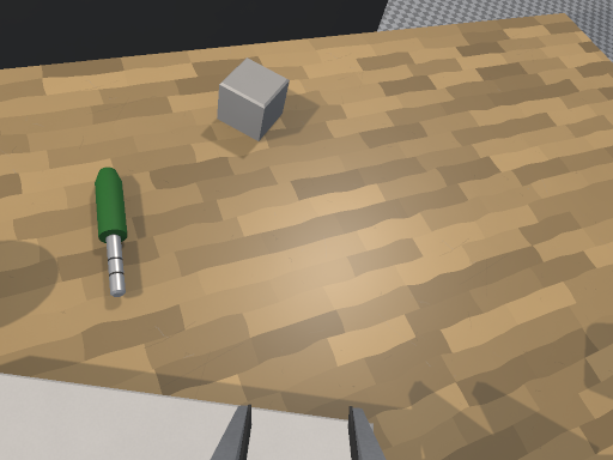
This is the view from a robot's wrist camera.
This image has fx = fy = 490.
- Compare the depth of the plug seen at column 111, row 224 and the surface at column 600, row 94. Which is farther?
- the surface at column 600, row 94
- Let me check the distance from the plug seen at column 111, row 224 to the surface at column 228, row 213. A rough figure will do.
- 2 inches
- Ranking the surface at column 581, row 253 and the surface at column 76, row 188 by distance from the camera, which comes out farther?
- the surface at column 581, row 253
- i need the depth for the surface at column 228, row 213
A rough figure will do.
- 10 inches
